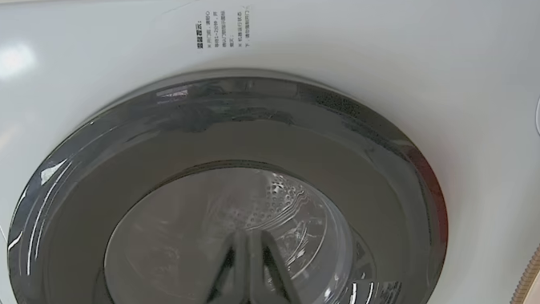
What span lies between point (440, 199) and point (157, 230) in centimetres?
27.9

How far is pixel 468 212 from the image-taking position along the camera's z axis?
39.5 cm

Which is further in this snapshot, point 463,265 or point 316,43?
point 463,265

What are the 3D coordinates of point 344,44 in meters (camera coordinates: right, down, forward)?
(0.057, -0.082, 0.310)

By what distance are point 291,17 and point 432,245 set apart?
0.24 meters

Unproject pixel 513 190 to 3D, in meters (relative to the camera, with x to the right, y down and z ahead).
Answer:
(0.239, 0.038, 0.392)

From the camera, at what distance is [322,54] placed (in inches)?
12.21

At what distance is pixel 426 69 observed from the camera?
1.068 ft

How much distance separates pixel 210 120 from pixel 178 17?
80 millimetres

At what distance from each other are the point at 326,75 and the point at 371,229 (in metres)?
0.15

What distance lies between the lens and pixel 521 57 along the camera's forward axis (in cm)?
33.1

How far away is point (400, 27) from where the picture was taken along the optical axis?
0.31 metres

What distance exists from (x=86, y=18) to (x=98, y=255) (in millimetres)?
220

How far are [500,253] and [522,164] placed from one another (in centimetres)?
11.3

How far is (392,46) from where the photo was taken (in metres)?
0.31

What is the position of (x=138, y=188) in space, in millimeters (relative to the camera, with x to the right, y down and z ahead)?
(-111, 32, 324)

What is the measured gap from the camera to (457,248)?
1.362 ft

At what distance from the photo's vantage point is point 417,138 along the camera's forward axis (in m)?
0.35

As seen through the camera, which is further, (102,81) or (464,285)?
(464,285)

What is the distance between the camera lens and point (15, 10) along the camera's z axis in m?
0.28
